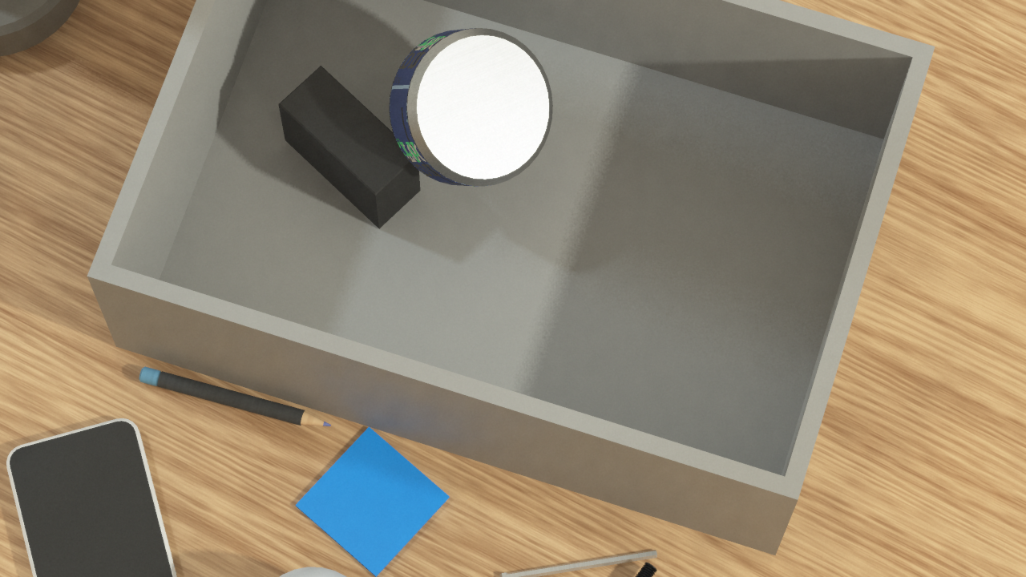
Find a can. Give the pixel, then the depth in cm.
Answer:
(470, 107), 152.5 cm

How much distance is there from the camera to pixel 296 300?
158.2cm

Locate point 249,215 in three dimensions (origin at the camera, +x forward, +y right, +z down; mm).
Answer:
(1598, -148, -41)

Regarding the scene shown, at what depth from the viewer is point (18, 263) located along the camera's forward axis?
5.221ft

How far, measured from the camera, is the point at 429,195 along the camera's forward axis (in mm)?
1603

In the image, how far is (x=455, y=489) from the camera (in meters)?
1.551

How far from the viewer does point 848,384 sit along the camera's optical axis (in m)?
1.572

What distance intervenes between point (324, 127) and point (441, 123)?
0.246ft

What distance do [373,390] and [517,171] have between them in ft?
0.483

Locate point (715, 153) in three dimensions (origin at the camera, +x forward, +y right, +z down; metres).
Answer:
(1.612, 0.115, -0.076)

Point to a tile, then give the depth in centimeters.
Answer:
(372, 502), 154.6 centimeters

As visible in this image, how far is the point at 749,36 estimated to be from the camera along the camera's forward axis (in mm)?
1546

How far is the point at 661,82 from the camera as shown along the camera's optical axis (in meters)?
1.626

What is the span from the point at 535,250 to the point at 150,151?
0.234 meters

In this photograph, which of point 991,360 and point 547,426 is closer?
point 547,426

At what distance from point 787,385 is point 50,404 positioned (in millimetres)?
405

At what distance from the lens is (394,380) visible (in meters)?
1.459

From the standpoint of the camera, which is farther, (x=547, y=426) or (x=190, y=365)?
(x=190, y=365)
